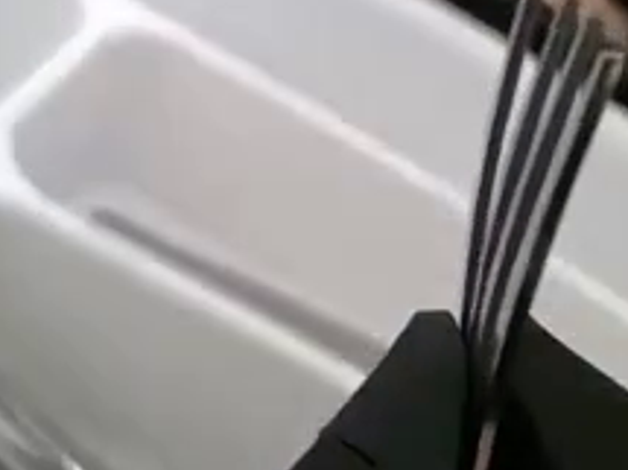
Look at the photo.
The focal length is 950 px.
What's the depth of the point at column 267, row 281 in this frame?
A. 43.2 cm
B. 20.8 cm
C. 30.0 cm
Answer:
B. 20.8 cm
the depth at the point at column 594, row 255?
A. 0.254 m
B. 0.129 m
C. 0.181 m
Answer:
A. 0.254 m
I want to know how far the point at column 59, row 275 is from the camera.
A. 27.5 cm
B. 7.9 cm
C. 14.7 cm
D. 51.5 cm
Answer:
C. 14.7 cm
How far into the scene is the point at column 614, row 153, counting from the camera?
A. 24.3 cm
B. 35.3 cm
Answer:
A. 24.3 cm
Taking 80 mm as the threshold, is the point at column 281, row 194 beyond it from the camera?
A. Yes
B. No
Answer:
A. Yes
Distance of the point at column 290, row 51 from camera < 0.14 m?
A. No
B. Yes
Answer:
A. No
